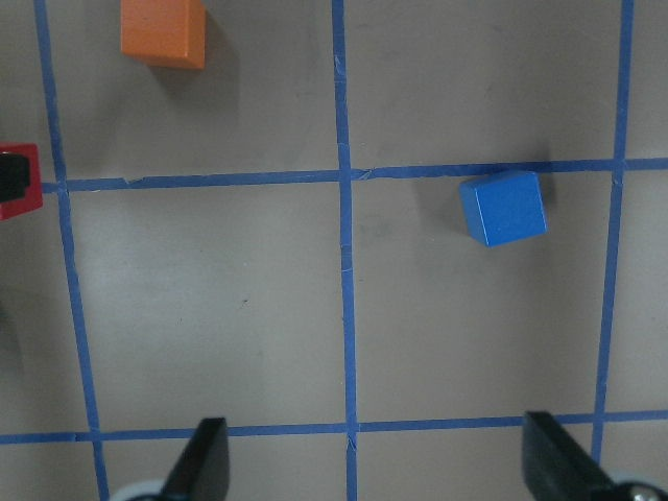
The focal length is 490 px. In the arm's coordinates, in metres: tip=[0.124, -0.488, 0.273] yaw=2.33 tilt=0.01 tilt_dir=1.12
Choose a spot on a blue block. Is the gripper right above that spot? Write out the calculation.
Blue block: pixel (502, 203)
Spot straight below the gripper: (348, 276)
Error right in the image ≈ 0.118 m
Error up in the image ≈ 0.065 m
Image right, in the arm's axes = (cos(yaw), sin(yaw)) = (cos(2.33), sin(2.33)) = (-0.688, 0.725)
Image up, in the arm's axes = (-sin(yaw), cos(yaw)) = (-0.725, -0.688)
Move = error right × image right + error up × image up = 0.118 × (-0.688, 0.725) + 0.065 × (-0.725, -0.688) = (-0.128, 0.041) m
Goal = tip + move = (0.124, -0.488) + (-0.128, 0.041) = (-0.004, -0.447) m
Distance to move = √((-0.128)² + 0.041²) = 0.134 m
Lined up (within 0.02 m)? 0.134 ≥ 0.02, so no
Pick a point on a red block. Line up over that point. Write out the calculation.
Red block: pixel (31, 203)
Spot straight below the gripper: (348, 276)
Error right in the image ≈ -0.238 m
Error up in the image ≈ 0.072 m
Image right, in the arm's axes = (cos(yaw), sin(yaw)) = (cos(2.33), sin(2.33)) = (-0.688, 0.725)
Image up, in the arm's axes = (-sin(yaw), cos(yaw)) = (-0.725, -0.688)
Move = error right × image right + error up × image up = -0.238 × (-0.688, 0.725) + 0.072 × (-0.725, -0.688) = (0.112, -0.222) m
Goal = tip + move = (0.124, -0.488) + (0.112, -0.222) = (0.236, -0.710) m
Distance to move = √(0.112² + (-0.222)²) = 0.249 m
Already lined up (within 0.02 m)? 0.249 ≥ 0.02, so no
